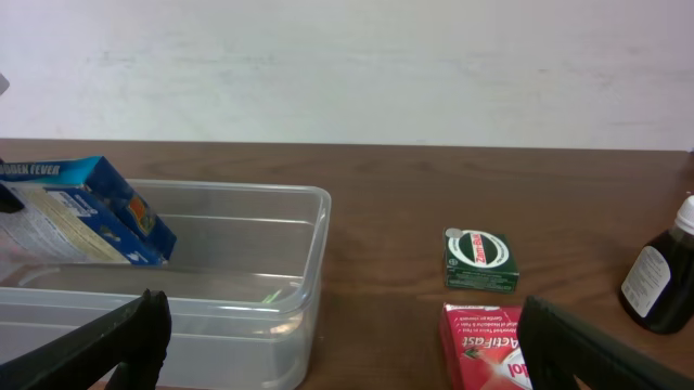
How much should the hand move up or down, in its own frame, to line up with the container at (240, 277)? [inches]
It's 5.5 inches down in the gripper's frame.
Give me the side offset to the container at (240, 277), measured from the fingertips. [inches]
Something like 3.9 inches left.
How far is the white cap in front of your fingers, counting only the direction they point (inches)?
About 6.1 inches along the axis.
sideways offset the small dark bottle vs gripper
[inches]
Estimate: 9.6 inches right.
